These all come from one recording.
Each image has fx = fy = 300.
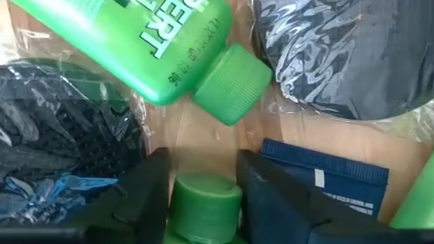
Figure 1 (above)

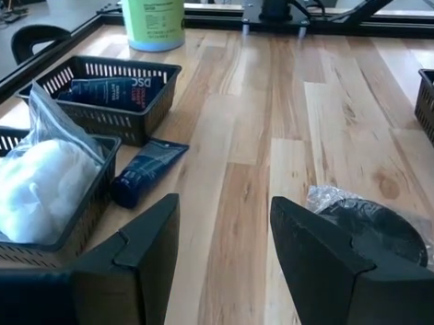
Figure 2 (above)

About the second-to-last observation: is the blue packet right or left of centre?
Right.

